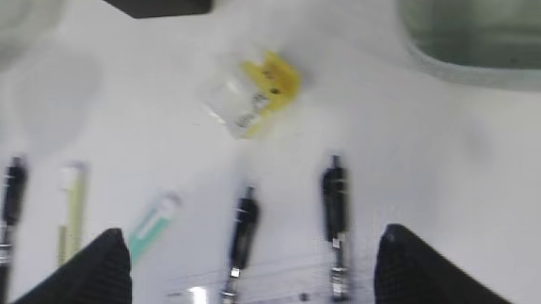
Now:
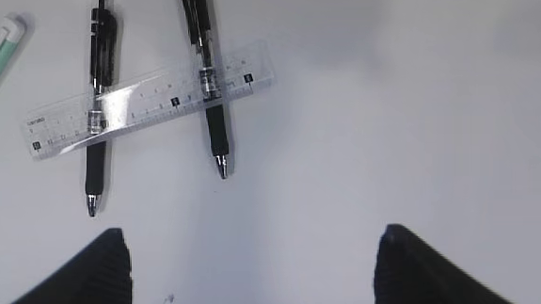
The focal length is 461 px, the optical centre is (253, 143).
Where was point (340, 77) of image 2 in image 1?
hidden
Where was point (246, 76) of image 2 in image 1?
hidden
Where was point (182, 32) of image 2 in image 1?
[318, 231]
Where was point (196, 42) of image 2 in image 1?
[329, 242]
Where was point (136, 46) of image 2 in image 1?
[273, 236]
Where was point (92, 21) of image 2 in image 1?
[238, 209]
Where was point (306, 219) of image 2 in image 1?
out of view
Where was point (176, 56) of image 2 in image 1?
[309, 251]
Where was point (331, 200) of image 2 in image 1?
out of view
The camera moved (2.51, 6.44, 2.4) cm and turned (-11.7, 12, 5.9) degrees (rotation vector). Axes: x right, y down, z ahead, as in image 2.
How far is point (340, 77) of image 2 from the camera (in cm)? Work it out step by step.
Same point in image 1: hidden, so can't triangulate
Depth ~ 29.4 cm
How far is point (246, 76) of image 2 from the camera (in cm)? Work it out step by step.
Same point in image 1: hidden, so can't triangulate
Depth ~ 29.2 cm
